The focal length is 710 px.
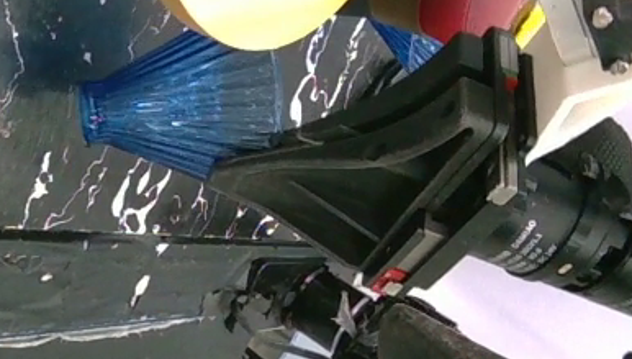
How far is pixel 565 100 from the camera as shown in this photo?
0.817 ft

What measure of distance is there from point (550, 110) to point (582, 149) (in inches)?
1.99

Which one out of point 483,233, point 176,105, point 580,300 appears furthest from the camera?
point 580,300

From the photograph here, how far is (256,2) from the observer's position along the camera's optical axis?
207 millimetres

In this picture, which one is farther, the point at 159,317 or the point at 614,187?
the point at 159,317

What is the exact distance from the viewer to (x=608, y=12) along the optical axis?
0.229m

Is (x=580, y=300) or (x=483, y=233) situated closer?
(x=483, y=233)

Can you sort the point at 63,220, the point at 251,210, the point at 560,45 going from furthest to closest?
the point at 251,210 → the point at 63,220 → the point at 560,45

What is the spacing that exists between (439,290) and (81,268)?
0.591m

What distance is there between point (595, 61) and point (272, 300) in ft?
1.392

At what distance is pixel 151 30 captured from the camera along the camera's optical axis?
1.235ft

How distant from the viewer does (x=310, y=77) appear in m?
0.532

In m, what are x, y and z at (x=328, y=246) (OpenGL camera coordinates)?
(0.004, -0.031, -0.326)

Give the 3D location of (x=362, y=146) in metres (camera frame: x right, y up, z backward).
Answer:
(0.017, 0.013, -0.292)

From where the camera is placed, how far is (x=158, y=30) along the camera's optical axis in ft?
1.250

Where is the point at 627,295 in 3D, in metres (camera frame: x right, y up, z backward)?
(0.122, -0.047, -0.309)

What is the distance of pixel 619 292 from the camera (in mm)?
308

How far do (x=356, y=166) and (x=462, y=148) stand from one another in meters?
0.043

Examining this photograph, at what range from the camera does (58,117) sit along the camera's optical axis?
34.7 cm

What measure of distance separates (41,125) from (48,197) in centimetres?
4.4

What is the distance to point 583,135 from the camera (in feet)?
0.992

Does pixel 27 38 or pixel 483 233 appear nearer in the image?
pixel 483 233

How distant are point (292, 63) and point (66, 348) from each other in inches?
9.69
